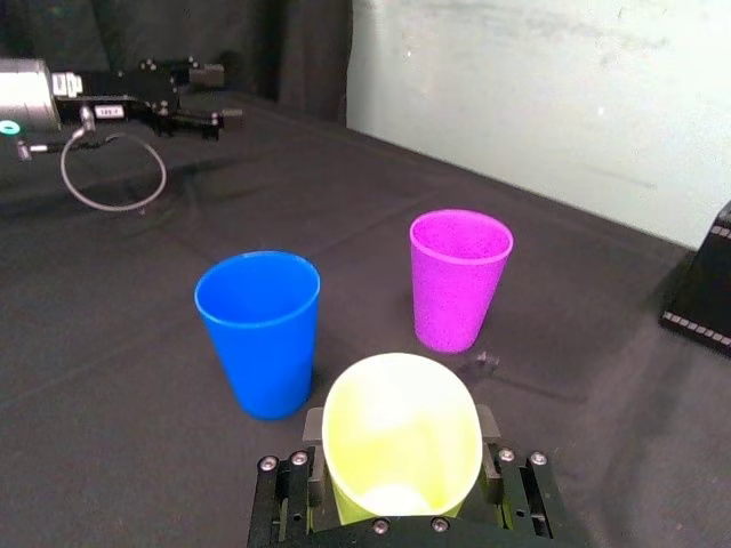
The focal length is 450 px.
Judge whether the yellow-green cup at (401, 440) lies more than 11 cm away from the camera. Write 1 for yes and 0 for no. 1
Camera distance of the purple cup at (459, 281)? I need it in cm. A rough figure will do. Reply in plain English. Approximately 26 cm.
Out of the blue cup at (260, 331) and point (63, 420), which one is the farther away? Reply in plain English. Point (63, 420) is the more distant one.
